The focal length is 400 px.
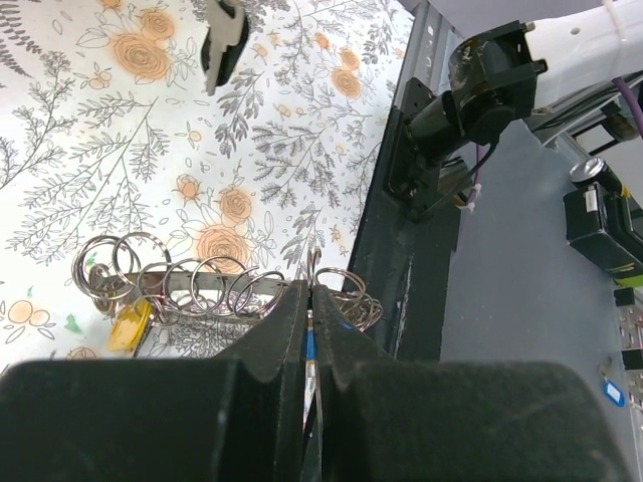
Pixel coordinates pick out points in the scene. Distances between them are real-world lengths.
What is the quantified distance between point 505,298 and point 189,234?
38.1cm

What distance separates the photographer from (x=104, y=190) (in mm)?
265

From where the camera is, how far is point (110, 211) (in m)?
0.262

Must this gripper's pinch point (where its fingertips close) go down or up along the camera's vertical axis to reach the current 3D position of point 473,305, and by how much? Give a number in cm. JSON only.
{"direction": "down", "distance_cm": 5.0}

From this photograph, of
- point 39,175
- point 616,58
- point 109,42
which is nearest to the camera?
point 39,175

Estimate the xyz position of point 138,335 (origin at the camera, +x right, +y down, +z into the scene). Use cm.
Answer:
(-10.6, 5.5, 23.6)

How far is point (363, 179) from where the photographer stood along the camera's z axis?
40.6cm

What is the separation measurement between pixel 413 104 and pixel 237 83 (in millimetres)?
237

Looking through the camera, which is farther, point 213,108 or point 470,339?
point 470,339

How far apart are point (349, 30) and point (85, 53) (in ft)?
1.021

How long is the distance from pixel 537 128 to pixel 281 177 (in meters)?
0.546

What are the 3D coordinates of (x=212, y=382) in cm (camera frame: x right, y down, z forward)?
(-1.0, 1.4, 4.0)

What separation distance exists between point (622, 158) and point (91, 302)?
2949mm

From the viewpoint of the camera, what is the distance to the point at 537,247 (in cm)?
55.6

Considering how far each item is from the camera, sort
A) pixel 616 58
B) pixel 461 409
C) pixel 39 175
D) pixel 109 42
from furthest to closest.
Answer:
pixel 616 58 > pixel 109 42 > pixel 39 175 > pixel 461 409

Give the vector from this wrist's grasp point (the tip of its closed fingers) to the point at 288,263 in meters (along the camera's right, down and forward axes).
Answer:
(-0.019, -0.002, 0.175)

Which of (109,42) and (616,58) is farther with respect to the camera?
(616,58)

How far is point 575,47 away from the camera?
1.095ft

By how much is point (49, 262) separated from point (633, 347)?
2.575 ft

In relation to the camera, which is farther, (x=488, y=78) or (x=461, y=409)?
(x=488, y=78)

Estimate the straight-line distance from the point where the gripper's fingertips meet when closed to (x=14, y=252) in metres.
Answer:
0.189

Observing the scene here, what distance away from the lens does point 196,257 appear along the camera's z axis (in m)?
0.284

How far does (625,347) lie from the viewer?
1.995ft

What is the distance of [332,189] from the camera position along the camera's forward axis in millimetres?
378

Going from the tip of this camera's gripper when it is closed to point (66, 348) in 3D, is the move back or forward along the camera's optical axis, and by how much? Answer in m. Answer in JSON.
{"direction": "forward", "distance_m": 0.075}

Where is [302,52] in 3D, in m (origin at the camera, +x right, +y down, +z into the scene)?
(-0.012, -0.206, 0.420)

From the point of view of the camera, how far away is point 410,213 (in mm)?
425
